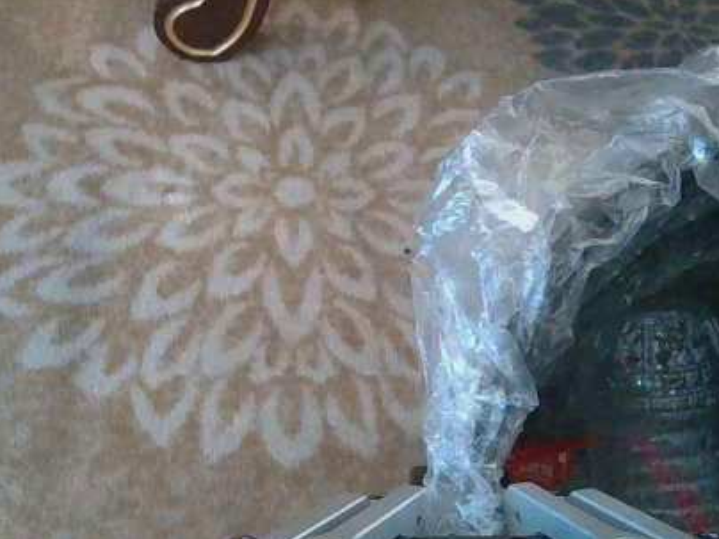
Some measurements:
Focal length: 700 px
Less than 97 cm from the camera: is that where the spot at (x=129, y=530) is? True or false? True
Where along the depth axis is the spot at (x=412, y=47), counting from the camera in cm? Approx. 68.5 cm
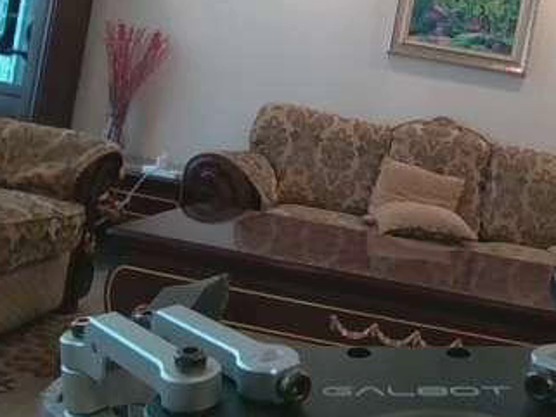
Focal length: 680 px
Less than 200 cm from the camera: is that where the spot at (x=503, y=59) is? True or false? False
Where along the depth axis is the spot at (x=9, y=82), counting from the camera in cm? Approx. 389.9 cm
